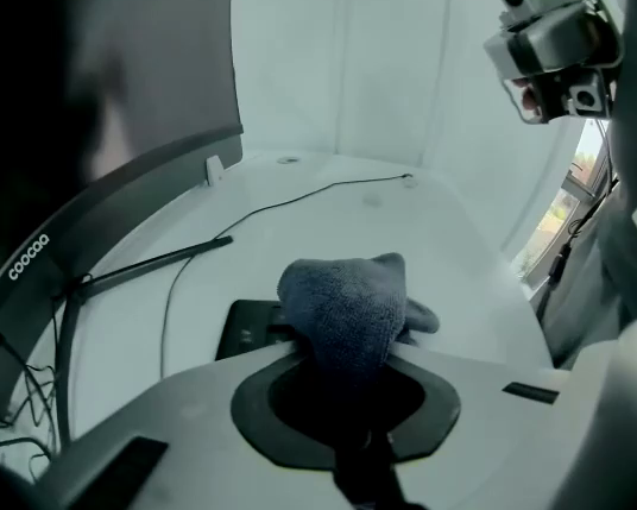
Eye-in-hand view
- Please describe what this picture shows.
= A wrist-mounted camera view shows a gripper holding a dark blue-grey cloth above a white table, with a black-framed monitor and cables on the left and part of another device at the upper right.
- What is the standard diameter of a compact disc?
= A standard compact disc is 12 centimetres in diameter.
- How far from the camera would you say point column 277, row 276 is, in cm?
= 18.1
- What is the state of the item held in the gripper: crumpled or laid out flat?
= Crumpled
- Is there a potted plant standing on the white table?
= No, there is no potted plant on the table.
